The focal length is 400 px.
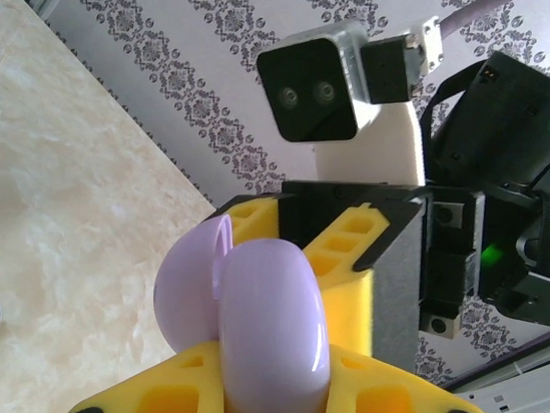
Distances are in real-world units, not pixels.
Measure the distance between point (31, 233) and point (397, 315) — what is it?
340mm

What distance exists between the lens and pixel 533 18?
54.6 centimetres

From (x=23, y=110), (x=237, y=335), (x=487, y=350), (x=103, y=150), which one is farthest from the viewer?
(x=487, y=350)

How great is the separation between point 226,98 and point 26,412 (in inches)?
20.07

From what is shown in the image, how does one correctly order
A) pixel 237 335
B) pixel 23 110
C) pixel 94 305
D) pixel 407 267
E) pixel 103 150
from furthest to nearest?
pixel 103 150 > pixel 23 110 > pixel 94 305 > pixel 407 267 > pixel 237 335

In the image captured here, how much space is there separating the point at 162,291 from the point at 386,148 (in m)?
0.12

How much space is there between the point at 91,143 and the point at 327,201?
413 millimetres

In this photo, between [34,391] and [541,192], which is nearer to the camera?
[541,192]

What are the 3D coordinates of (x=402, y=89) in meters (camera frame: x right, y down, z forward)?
(0.048, -0.044, 0.152)

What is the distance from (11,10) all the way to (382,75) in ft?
1.93

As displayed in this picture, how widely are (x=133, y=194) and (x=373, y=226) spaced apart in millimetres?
422

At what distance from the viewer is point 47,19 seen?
641mm

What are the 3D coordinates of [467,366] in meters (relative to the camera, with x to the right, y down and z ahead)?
(0.373, 0.310, 0.750)

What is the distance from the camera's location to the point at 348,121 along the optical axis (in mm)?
157

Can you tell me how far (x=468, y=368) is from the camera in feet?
2.46

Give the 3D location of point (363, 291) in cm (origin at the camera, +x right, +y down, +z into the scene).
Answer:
(2.3, 2.2, 10.4)

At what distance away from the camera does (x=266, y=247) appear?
0.261 feet

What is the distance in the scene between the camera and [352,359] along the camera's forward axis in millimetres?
77

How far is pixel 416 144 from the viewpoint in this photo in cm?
16.6

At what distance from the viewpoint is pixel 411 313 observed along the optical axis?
129 mm

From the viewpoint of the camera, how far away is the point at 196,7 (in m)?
0.61

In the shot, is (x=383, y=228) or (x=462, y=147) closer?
(x=383, y=228)

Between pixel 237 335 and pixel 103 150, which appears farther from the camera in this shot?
pixel 103 150
